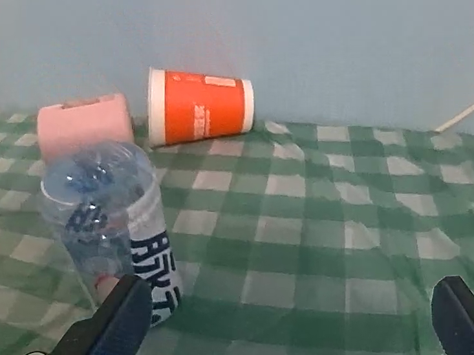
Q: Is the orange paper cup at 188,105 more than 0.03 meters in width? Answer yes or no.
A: yes
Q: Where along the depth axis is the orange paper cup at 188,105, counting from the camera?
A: Maybe 15.4 inches.
